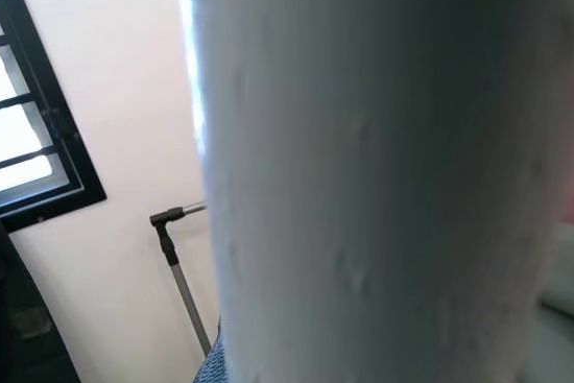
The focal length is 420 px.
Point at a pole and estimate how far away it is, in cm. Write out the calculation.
Pixel: (389, 91)
Edge pixels: (208, 193), (561, 193)
Size in pixels = 561 - 208 = 353 px
Real size ~ 5.4 cm
Depth = focal length * real size / size in pixels = 420 * 5.4 / 353 = 6.4 cm
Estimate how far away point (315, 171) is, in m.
0.074
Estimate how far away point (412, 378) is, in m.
0.076
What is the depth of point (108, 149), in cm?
90.5
